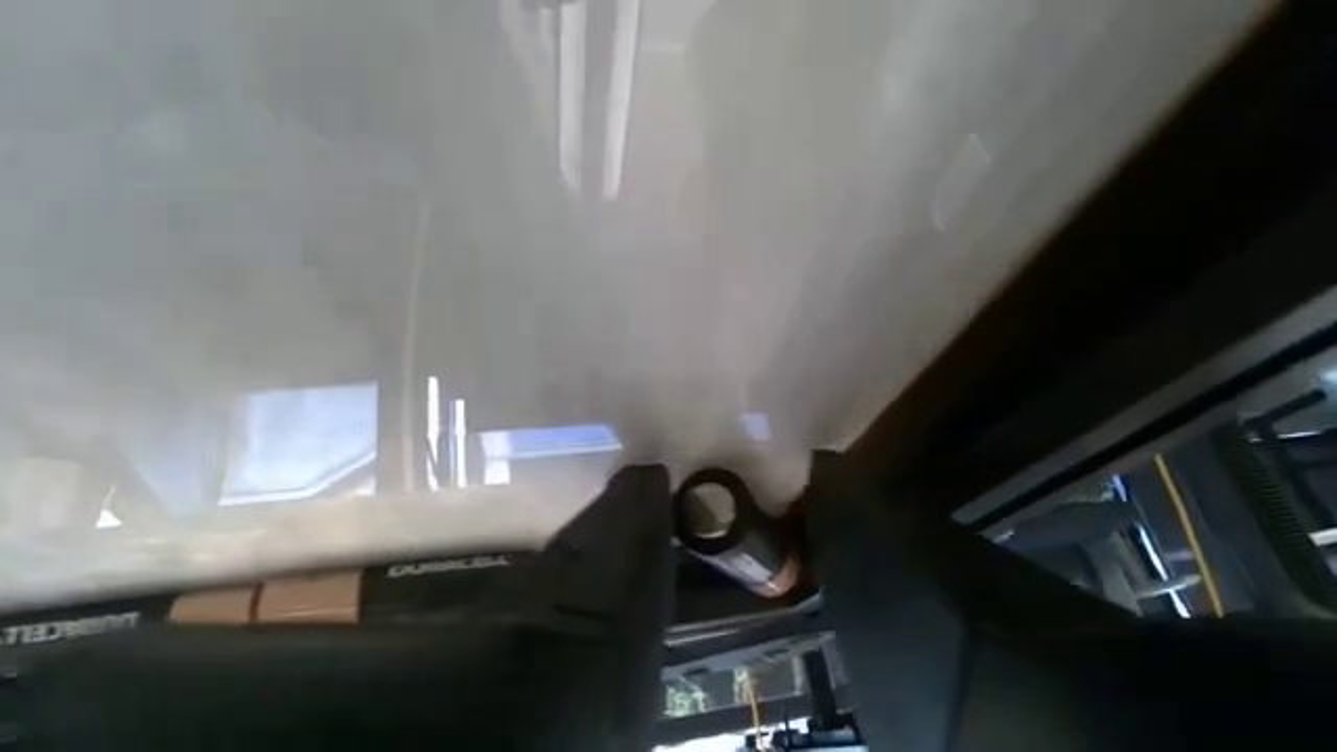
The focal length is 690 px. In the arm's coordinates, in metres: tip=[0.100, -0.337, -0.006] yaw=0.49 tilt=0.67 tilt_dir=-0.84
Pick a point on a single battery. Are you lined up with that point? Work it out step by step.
Single battery: at (730, 529)
Going straight down, the gripper lands at: (727, 475)
Offset right in the picture ~ -0.001 m
Offset up in the picture ~ -0.005 m
Picture right, in the arm's axes = (cos(yaw), sin(yaw)) = (cos(0.49), sin(0.49)) = (0.882, 0.471)
Picture up, in the arm's axes = (-sin(yaw), cos(yaw)) = (-0.471, 0.882)
Move = offset right * picture right + offset up * picture up = -0.001 * (0.882, 0.471) + (-0.005) * (-0.471, 0.882) = (0.001, -0.005) m
Target = tip + move = (0.100, -0.337) + (0.001, -0.005) = (0.101, -0.342) m
Length of the move = sqrt(0.001**2 + (-0.005)**2) = 0.005 m
Lined up (within 0.02 m)? 0.005 < 0.02, so yes
